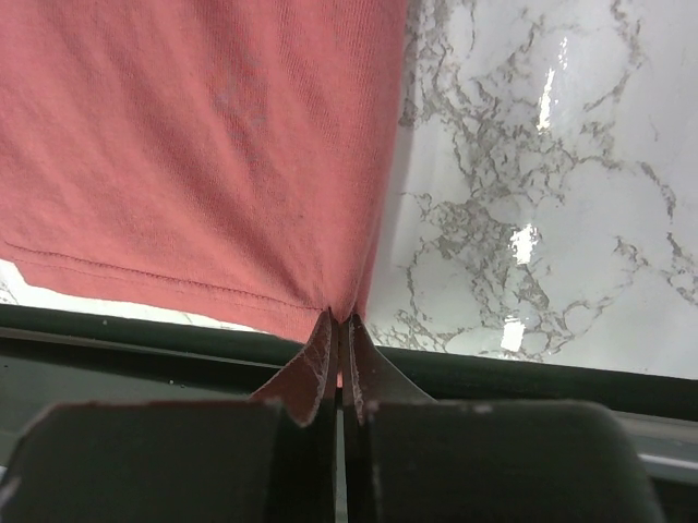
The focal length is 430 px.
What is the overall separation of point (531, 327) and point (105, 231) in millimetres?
154

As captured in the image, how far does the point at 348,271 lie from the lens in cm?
13.4

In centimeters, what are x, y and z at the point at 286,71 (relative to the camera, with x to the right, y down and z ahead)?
(-1.6, -5.1, 11.3)

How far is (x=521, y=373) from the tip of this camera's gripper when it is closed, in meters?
0.07

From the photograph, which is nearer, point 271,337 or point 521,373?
point 521,373

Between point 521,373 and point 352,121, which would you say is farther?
point 521,373

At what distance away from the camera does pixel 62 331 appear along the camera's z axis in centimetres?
21.5

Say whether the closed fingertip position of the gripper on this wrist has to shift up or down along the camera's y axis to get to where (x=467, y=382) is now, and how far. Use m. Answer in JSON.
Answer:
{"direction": "down", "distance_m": 0.025}

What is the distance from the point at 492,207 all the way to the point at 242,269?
85mm

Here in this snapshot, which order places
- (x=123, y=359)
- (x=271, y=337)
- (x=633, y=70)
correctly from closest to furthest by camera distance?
1. (x=633, y=70)
2. (x=271, y=337)
3. (x=123, y=359)

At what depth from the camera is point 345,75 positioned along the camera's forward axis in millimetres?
107

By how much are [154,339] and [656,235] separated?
0.649ft

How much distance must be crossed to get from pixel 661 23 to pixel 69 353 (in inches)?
10.62

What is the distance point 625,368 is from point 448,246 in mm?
71

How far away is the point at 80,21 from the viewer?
0.400 ft

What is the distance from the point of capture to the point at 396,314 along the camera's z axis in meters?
0.15

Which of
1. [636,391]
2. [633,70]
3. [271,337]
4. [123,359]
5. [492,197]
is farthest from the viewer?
[123,359]

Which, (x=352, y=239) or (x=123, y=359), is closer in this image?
(x=352, y=239)

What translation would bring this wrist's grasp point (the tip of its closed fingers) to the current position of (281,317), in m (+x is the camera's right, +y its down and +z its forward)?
(-0.022, 0.000, 0.010)

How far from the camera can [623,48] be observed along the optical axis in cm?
9.5

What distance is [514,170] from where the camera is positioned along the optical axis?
115 mm

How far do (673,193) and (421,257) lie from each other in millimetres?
68

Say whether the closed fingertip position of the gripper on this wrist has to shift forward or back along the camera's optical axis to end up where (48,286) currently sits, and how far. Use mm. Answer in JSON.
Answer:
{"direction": "forward", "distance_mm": 35}

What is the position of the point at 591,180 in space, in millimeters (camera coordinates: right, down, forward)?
(64, -22, 111)

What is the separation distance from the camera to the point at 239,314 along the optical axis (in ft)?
0.54

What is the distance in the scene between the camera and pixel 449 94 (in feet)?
0.36

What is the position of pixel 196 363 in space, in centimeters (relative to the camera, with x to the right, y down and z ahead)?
(-7.1, 4.7, 20.0)
